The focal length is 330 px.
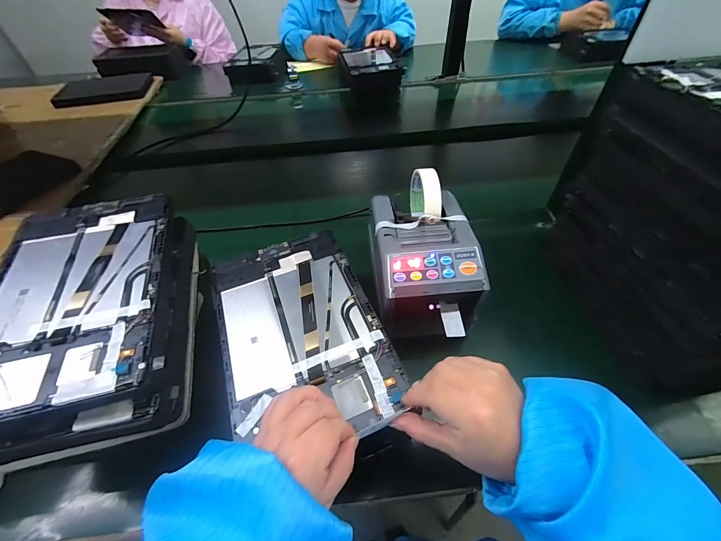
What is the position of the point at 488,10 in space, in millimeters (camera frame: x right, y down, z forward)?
(590, -1200, 1511)

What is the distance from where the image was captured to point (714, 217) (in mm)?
287

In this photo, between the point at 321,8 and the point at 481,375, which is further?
the point at 321,8

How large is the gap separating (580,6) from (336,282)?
147.9 cm

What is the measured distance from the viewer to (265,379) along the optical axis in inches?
11.66

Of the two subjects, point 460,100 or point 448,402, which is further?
point 460,100

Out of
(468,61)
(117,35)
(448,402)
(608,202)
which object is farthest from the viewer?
(468,61)

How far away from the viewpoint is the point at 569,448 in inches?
8.81

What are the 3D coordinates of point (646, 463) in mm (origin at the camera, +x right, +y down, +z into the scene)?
(209, 141, 239)

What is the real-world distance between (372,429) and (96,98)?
1.250m

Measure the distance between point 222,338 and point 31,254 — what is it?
0.213 metres

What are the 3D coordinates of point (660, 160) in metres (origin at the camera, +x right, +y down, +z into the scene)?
(0.294, -0.108, 0.320)

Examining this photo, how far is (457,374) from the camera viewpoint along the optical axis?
246 mm

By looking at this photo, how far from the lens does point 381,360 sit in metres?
0.297

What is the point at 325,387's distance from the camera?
28.6cm

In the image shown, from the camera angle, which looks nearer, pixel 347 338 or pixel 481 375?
pixel 481 375

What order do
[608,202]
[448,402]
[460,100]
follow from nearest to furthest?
[448,402] → [608,202] → [460,100]

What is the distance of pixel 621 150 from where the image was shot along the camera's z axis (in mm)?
357

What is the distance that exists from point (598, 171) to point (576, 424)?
1.007ft

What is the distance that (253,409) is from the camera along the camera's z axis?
0.901 feet

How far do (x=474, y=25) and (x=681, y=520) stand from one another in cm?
192.4

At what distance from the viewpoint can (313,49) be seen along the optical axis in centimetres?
114.2

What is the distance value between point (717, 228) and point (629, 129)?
130 millimetres
